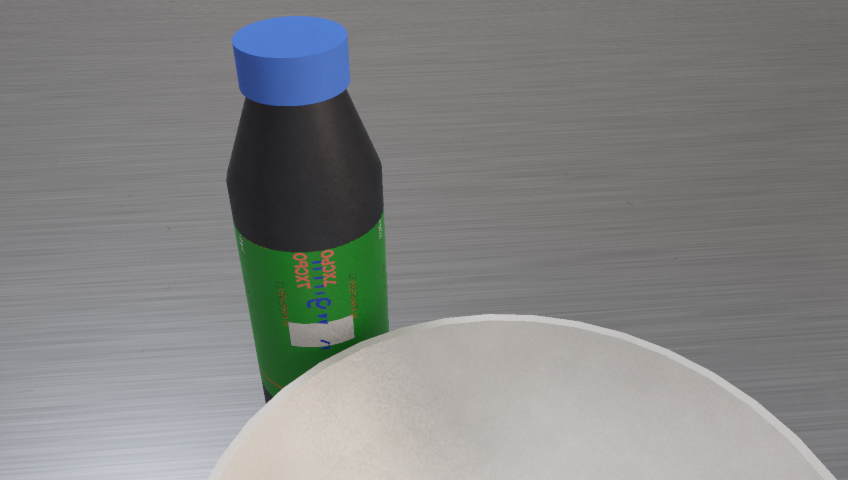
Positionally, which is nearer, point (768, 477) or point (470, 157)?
point (768, 477)

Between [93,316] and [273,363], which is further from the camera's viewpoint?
[93,316]

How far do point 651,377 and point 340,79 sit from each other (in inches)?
4.99

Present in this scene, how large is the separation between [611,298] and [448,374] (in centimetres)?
10.7

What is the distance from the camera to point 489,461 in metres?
0.244

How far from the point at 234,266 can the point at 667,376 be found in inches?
7.63

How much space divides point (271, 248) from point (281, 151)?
2.9cm

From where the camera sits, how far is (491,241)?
0.358 metres

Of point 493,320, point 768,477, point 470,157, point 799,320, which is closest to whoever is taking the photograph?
point 768,477

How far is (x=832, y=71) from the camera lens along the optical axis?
51.2 cm

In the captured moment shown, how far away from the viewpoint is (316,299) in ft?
0.747

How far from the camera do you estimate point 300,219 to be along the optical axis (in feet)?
0.693

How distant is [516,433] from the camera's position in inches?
9.68

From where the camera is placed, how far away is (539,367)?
0.809ft

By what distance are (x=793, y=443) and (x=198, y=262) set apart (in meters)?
0.246

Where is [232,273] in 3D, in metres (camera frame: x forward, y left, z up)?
(0.339, 0.083, -0.015)

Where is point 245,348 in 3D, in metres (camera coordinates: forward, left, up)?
(0.301, 0.069, -0.042)

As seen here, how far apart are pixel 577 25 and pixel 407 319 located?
35.2cm

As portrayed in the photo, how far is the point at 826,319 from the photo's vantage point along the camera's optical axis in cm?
31.3

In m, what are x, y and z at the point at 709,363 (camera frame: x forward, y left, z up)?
(0.293, -0.107, -0.046)

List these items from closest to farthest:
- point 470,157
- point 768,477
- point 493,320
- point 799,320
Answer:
point 768,477 < point 493,320 < point 799,320 < point 470,157

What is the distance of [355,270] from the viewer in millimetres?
228
